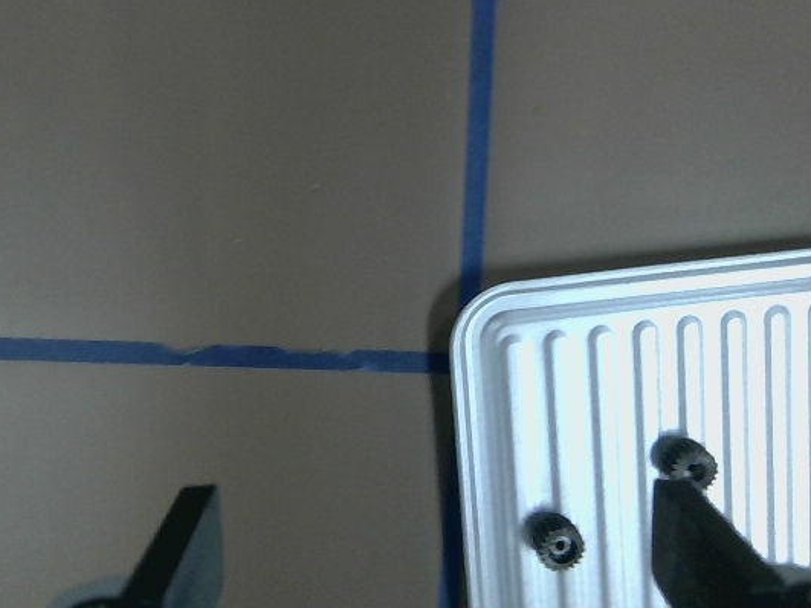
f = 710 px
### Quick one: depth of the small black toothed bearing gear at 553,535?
Relative to the camera, the small black toothed bearing gear at 553,535 sits at a depth of 0.319 m.

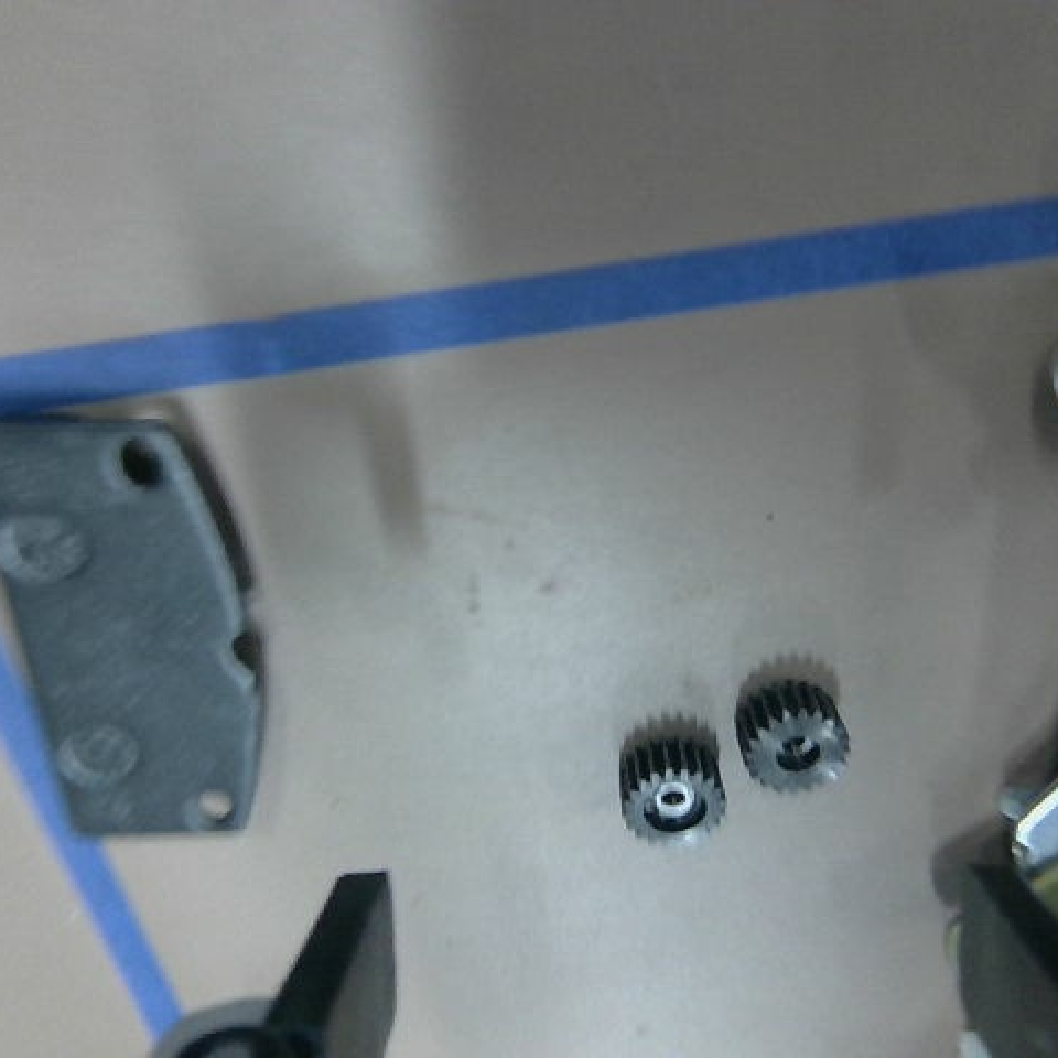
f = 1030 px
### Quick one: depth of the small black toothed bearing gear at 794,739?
Relative to the camera, the small black toothed bearing gear at 794,739 sits at a depth of 0.209 m.

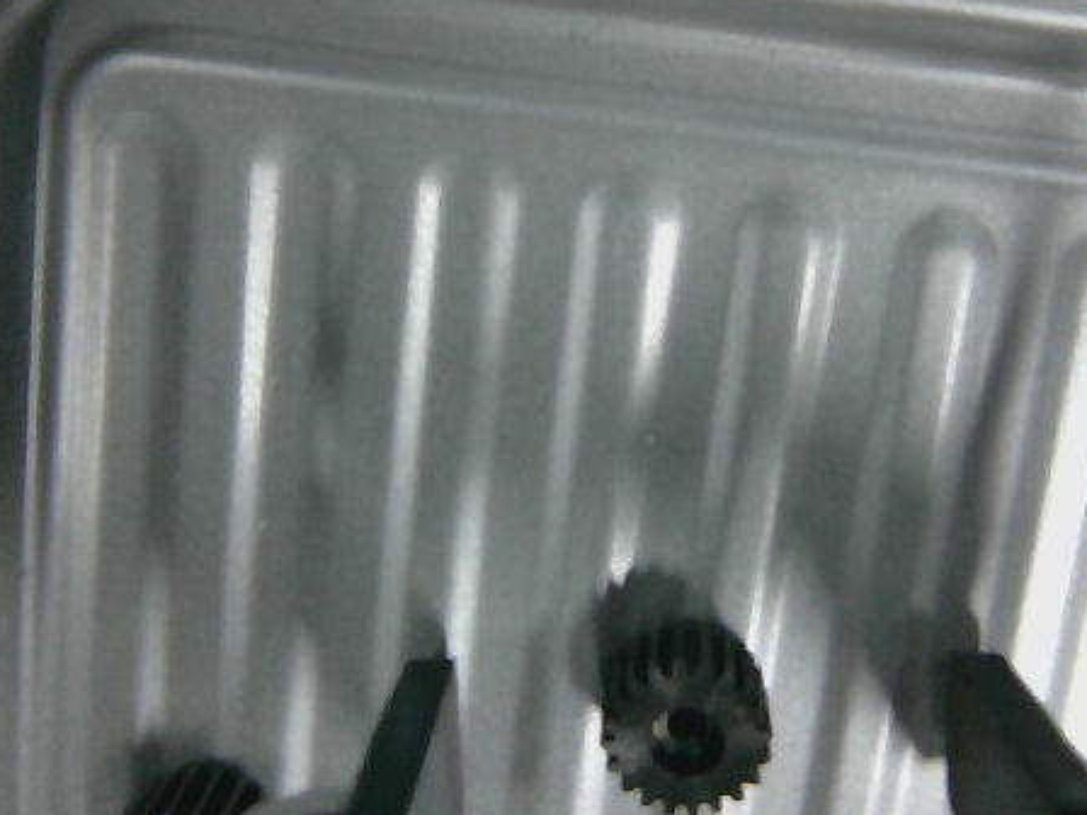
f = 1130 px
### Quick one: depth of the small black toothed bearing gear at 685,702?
Relative to the camera, the small black toothed bearing gear at 685,702 sits at a depth of 0.142 m.

